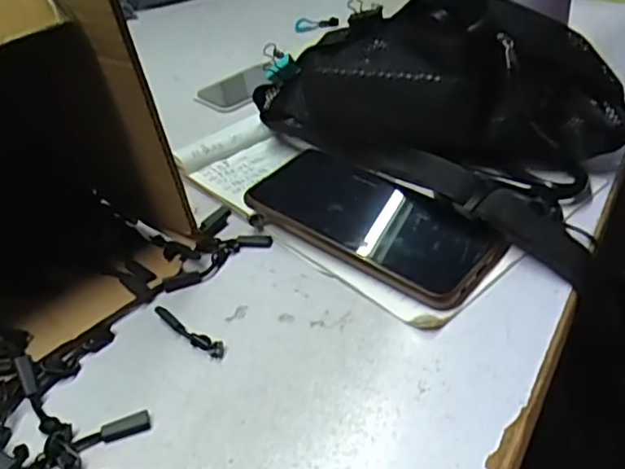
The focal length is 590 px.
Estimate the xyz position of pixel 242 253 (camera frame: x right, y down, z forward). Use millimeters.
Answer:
(-47, 13, 401)

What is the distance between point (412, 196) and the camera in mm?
398

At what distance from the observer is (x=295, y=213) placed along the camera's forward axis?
1.290 feet

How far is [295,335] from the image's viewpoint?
1.105 ft

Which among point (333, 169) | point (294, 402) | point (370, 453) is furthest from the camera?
point (333, 169)

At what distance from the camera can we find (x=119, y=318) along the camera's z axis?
1.191ft

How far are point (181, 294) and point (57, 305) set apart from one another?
0.08m

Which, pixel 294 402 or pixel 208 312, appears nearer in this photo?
pixel 294 402

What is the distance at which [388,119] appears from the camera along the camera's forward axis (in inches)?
16.52

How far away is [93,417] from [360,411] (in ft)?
0.45

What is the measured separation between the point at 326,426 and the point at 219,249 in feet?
0.52

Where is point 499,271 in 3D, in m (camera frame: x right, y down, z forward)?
(0.111, 0.022, 0.353)

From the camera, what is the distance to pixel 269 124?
489 millimetres

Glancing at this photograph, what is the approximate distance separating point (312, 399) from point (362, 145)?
0.658ft

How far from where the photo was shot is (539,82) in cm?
40.9

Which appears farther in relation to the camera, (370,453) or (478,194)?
(478,194)

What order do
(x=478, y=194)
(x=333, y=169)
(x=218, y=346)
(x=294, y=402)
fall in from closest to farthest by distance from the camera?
1. (x=294, y=402)
2. (x=218, y=346)
3. (x=478, y=194)
4. (x=333, y=169)

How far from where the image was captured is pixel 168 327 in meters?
0.35

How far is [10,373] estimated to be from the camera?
324 millimetres

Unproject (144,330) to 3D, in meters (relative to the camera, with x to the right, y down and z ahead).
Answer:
(-0.100, 0.057, 0.354)

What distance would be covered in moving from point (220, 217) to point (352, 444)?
0.21 metres

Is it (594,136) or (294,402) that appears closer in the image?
(294,402)

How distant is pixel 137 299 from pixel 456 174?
215mm
